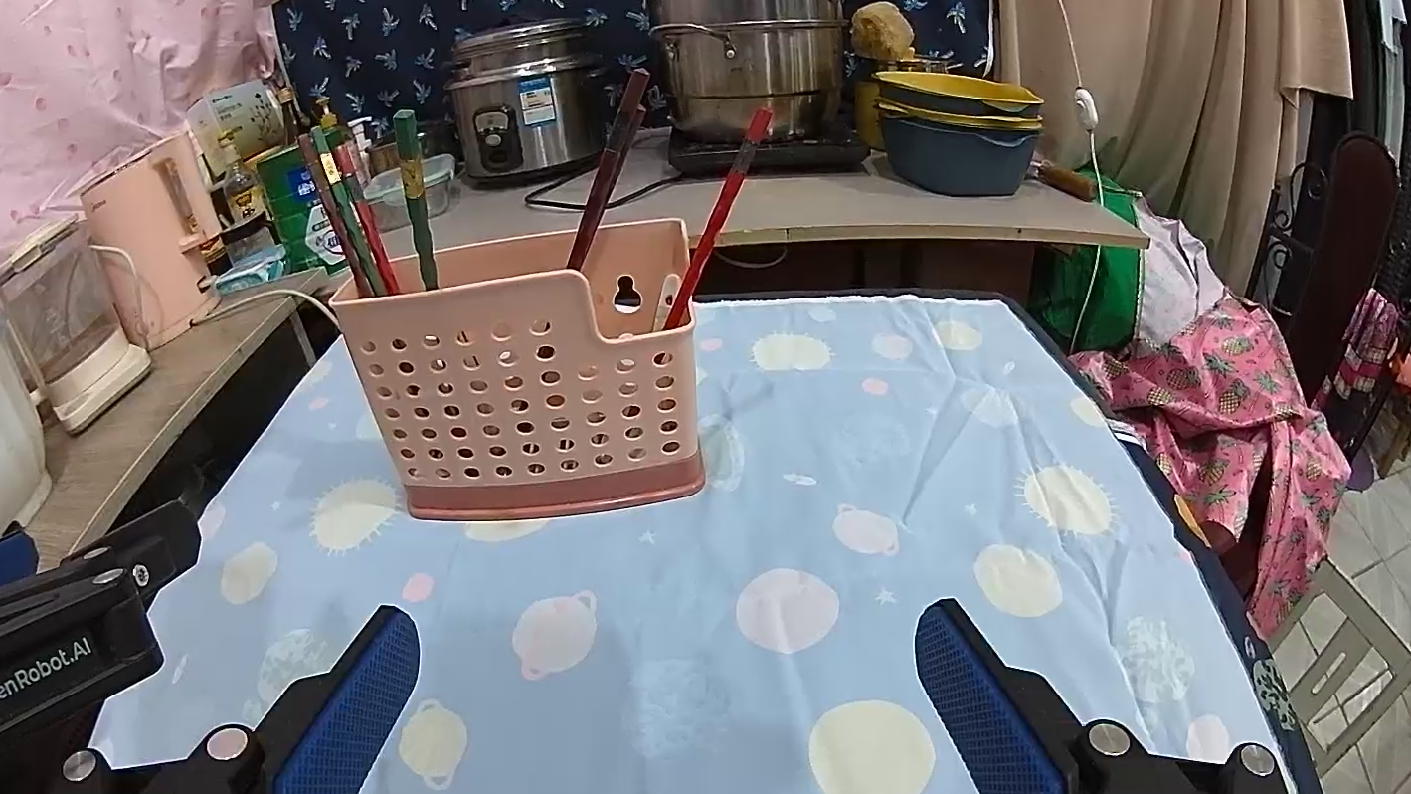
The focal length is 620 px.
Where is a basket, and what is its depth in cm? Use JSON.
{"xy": [512, 402], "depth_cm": 31.2}
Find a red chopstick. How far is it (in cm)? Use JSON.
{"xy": [627, 118], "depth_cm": 23.6}
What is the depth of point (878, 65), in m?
0.808
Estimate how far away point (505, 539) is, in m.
0.338
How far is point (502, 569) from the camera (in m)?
0.321
